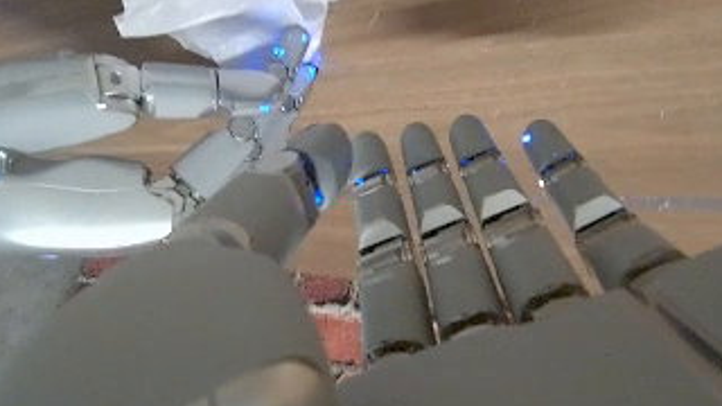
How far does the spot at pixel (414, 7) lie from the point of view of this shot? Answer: The spot at pixel (414, 7) sits about 8in away.
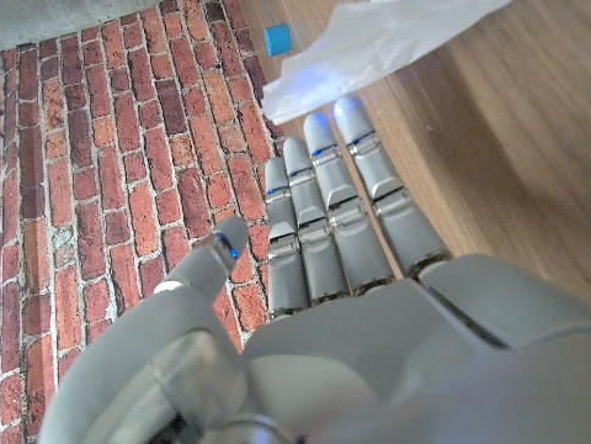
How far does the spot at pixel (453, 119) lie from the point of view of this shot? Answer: The spot at pixel (453, 119) sits about 6in away.
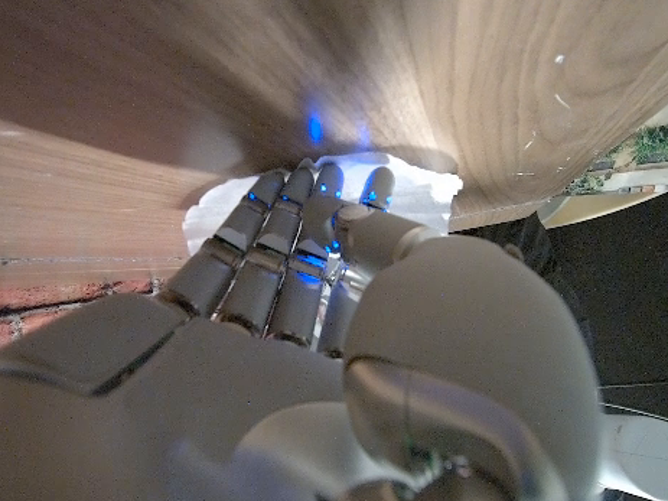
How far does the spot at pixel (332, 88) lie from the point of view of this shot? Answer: The spot at pixel (332, 88) sits about 4in away.
